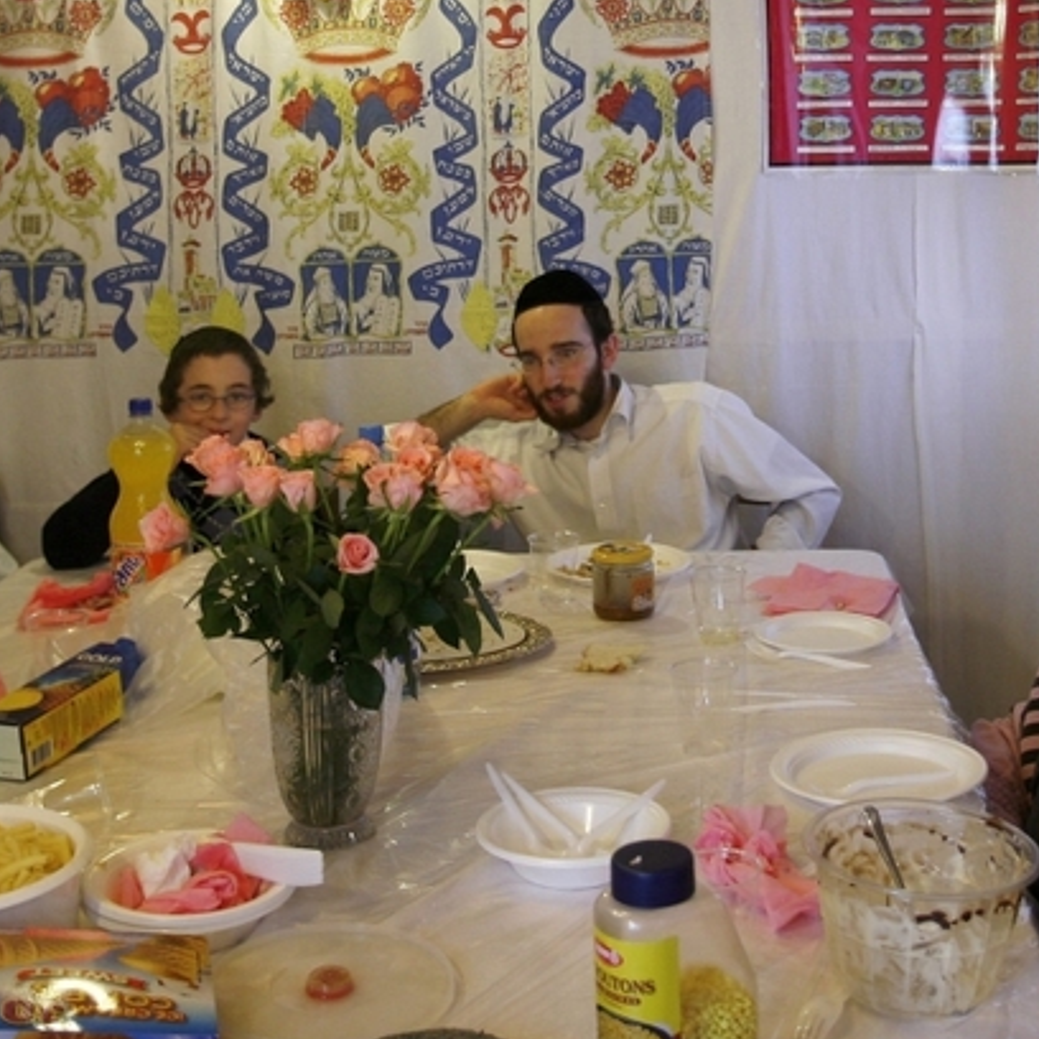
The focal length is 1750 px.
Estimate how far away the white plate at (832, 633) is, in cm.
264.1
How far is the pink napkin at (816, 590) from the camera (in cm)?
283.8
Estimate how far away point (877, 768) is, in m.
2.07
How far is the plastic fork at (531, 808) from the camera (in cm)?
189.6
